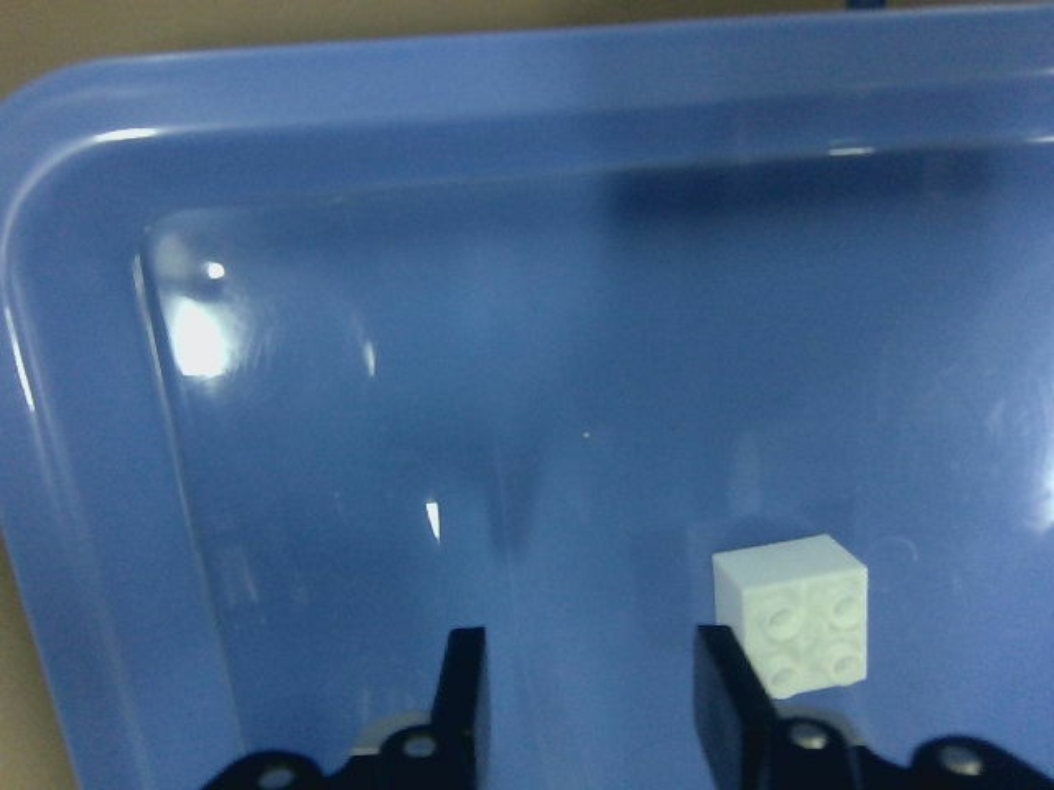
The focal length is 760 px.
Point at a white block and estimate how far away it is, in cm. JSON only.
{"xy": [792, 599], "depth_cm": 18.0}
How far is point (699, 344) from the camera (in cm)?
18.2
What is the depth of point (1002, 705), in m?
0.226
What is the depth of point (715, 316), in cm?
18.1
